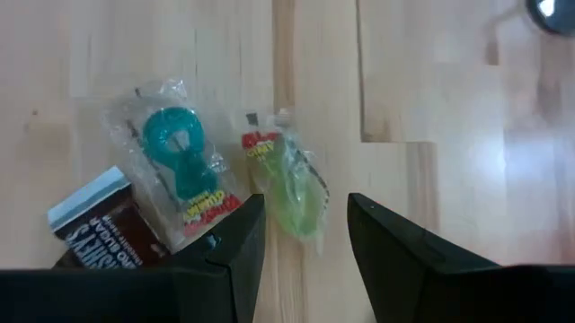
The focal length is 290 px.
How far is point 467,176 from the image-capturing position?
158mm

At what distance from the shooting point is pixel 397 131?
0.150m

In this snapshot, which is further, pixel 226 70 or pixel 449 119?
pixel 449 119

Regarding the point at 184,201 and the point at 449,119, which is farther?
the point at 449,119

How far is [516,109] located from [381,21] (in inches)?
3.73

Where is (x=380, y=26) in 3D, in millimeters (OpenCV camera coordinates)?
(49, -69, 151)

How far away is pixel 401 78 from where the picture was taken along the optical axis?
0.152 m

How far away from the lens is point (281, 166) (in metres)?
0.131

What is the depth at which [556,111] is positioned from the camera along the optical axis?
0.566ft

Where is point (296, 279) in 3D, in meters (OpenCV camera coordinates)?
(0.005, 0.056, 0.136)

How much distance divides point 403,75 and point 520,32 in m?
0.084

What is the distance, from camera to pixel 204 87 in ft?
0.431

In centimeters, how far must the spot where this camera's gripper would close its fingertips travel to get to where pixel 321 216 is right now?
3.1

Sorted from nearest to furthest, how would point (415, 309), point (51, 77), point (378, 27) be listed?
point (415, 309)
point (51, 77)
point (378, 27)

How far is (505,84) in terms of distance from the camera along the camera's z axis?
16.6 cm

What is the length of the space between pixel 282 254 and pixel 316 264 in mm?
17

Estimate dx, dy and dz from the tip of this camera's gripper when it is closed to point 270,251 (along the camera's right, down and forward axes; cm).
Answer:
(-1.7, 2.4, 2.5)

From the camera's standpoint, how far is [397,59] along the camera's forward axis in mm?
152

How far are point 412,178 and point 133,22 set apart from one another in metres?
0.151

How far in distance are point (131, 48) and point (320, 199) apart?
0.107m

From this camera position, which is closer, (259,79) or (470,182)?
(259,79)

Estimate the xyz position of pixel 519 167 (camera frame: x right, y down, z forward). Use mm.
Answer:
(134, 5, 165)

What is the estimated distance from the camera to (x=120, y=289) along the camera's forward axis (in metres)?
0.034

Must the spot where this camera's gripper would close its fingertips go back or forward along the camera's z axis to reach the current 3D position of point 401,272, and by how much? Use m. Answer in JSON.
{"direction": "back", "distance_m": 0.039}

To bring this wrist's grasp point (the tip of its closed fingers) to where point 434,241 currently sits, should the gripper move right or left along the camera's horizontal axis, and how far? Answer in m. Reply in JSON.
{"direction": "right", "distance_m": 0.025}

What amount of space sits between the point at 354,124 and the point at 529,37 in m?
0.126

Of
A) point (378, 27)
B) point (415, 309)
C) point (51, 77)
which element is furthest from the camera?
point (378, 27)
